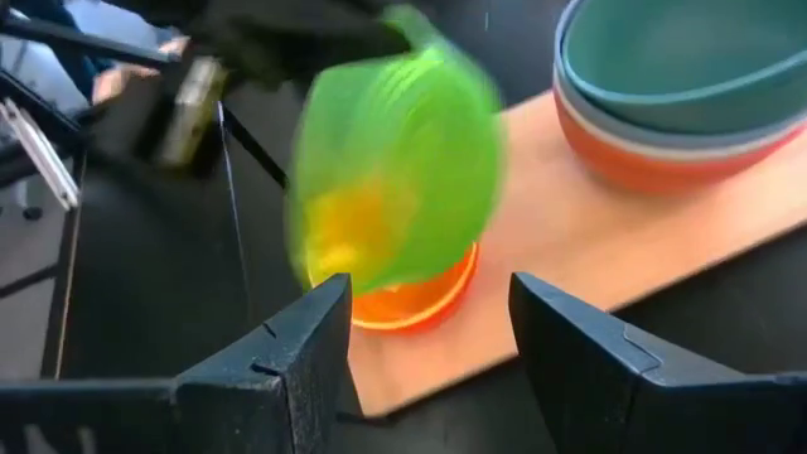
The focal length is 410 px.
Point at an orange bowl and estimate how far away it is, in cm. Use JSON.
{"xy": [416, 300], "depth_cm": 30.3}
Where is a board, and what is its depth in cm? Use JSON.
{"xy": [556, 240], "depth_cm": 31.1}
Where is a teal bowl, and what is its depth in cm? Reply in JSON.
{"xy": [681, 68], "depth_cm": 26.7}
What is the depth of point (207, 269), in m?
0.44
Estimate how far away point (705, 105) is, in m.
0.20
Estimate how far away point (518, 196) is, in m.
0.34
